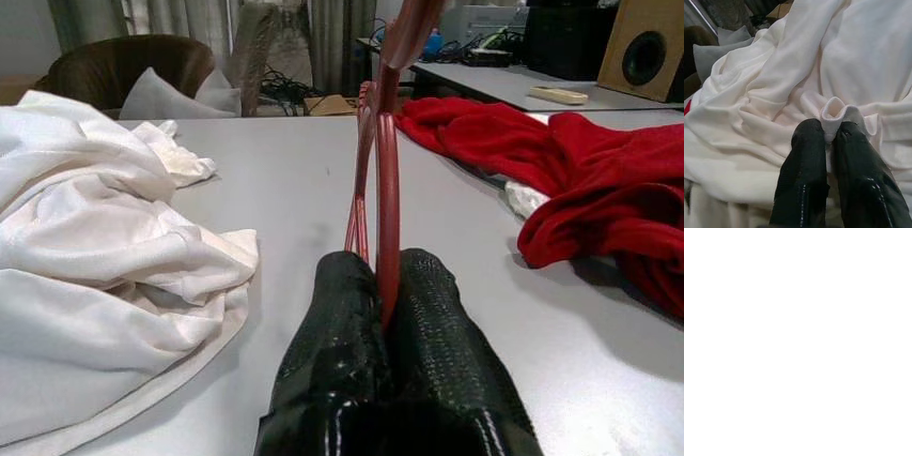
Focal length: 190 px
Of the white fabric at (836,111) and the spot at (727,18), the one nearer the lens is the white fabric at (836,111).
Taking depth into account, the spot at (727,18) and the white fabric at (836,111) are 1254 mm apart.
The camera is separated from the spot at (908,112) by 92 mm.
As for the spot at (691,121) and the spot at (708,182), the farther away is the spot at (691,121).
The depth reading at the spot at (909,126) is 92 mm.
